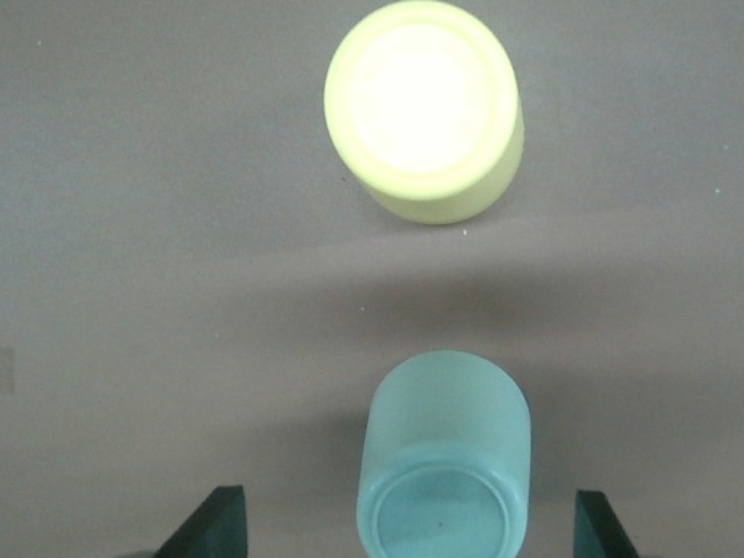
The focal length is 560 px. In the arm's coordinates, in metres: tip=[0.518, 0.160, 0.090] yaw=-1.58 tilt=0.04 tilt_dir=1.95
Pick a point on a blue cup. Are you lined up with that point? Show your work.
Blue cup: at (444, 477)
Where the gripper would land: (420, 480)
Gap right in the picture ~ 0.008 m
Gap up in the picture ~ 0.001 m
Picture right, in the arm's axes = (cos(yaw), sin(yaw)) = (cos(-1.58), sin(-1.58)) = (-0.009, -1.000)
Picture up, in the arm's axes = (-sin(yaw), cos(yaw)) = (1.000, -0.009)
Move = gap right * picture right + gap up * picture up = 0.008 * (-0.009, -1.000) + 0.001 * (1.000, -0.009) = (0.001, -0.008) m
Goal = tip + move = (0.518, 0.160) + (0.001, -0.008) = (0.519, 0.152) m
Distance to move = sqrt(0.001**2 + (-0.008)**2) = 0.008 m
Lined up (within 0.02 m)? 0.008 < 0.02, so yes
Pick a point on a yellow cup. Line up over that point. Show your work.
Yellow cup: at (422, 99)
Where the gripper would land: (420, 480)
Gap right in the picture ~ 0.003 m
Gap up in the picture ~ 0.117 m
Picture right, in the arm's axes = (cos(yaw), sin(yaw)) = (cos(-1.58), sin(-1.58)) = (-0.009, -1.000)
Picture up, in the arm's axes = (-sin(yaw), cos(yaw)) = (1.000, -0.009)
Move = gap right * picture right + gap up * picture up = 0.003 * (-0.009, -1.000) + 0.117 * (1.000, -0.009) = (0.117, -0.004) m
Goal = tip + move = (0.518, 0.160) + (0.117, -0.004) = (0.635, 0.156) m
Distance to move = sqrt(0.117**2 + (-0.004)**2) = 0.117 m
Lined up already (within 0.02 m)? 0.117 >= 0.02, so no
